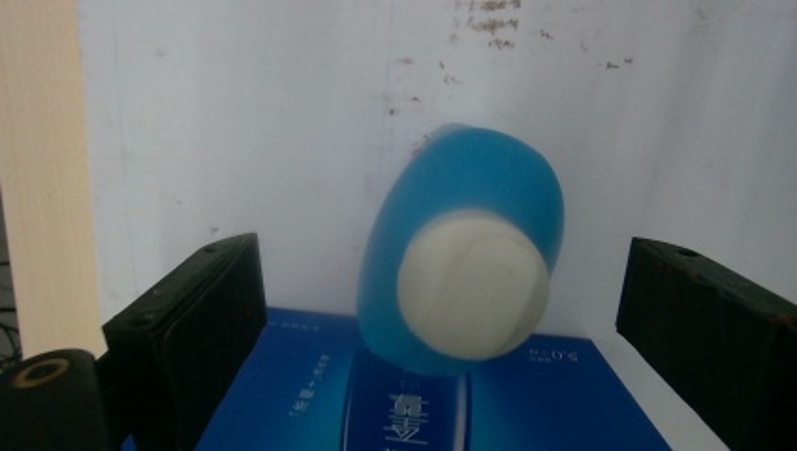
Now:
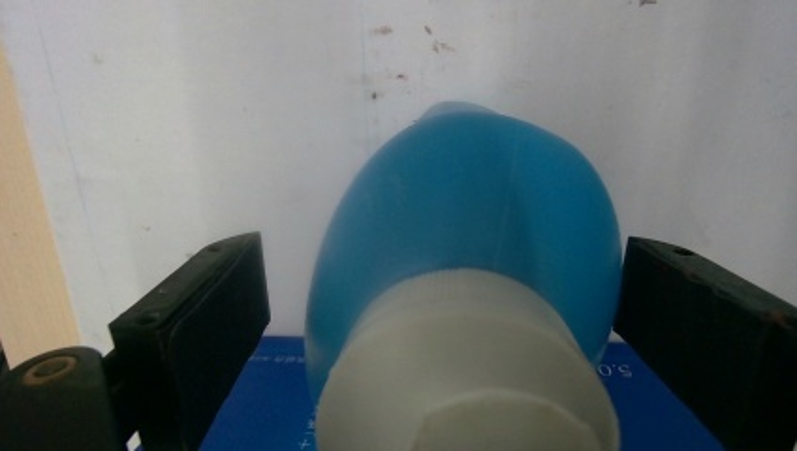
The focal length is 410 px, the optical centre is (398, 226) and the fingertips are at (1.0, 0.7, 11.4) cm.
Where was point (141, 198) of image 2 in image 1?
[178, 174]
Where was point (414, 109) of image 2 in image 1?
[425, 127]
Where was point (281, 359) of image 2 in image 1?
[287, 325]
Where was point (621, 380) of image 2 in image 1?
[568, 364]
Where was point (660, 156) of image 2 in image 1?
[614, 187]
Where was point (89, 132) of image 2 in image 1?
[141, 113]
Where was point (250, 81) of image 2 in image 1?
[288, 87]
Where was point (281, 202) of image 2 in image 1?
[300, 191]
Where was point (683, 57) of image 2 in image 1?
[636, 111]
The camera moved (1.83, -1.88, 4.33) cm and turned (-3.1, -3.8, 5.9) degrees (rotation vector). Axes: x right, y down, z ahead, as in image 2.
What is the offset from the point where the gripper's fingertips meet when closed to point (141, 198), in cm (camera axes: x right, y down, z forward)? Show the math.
Match in image 1: (178, 174)
Lens distortion: small
With the camera's turn undone = (178, 174) rotated by (3.1, 3.8, -5.9) degrees = (205, 174)
Disparity in x = 205 - 141 = 64 px
Pixels from centre = 205 - 398 = -193 px
Depth = (focal length · move right - pixels from centre · move ahead) / disparity = (410 · 1.83 - (-193) · 4.33) / 64 = (750.3 - (-835.69)) / 64 = 1585.99 / 64 = 24.8 cm
Right of the camera ≈ -15.7 cm
Down from the camera ≈ -1.7 cm
From the fingertips = (right, down, depth) - fingertips = (-15.7, -1.7, 24.8) - (1.0, 0.7, 11.4) = (-16.7, -2.4, 13.4) cm
Between the fingers? no
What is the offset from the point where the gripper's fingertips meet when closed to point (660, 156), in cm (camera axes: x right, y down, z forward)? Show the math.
Match in image 1: (614, 187)
Lens distortion: small
With the camera's turn undone = (614, 187) rotated by (3.1, 3.8, -5.9) degrees = (645, 138)
Disparity in y = 138 - 156 = -18 px
Pixels from centre = 138 - 226 = -88 px
Depth = (focal length · move down - pixels from centre · move ahead) / disparity = (410 · (-1.88) - (-88) · 4.33) / (-18) = (-770.8 - (-381.04)) / (-18) = -389.76 / (-18) = 21.7 cm
Right of the camera = (x - centre x) · depth / focal length = (660 - 398) · 21.7 / 410 = 13.9 cm
Down from the camera = (y - centre y) · depth / focal length = (156 - 226) · 21.7 / 410 = -3.7 cm
From the fingertips = (right, down, depth) - fingertips = (13.9, -3.7, 21.7) - (1.0, 0.7, 11.4) = (12.9, -4.4, 10.3) cm
Between the fingers? no
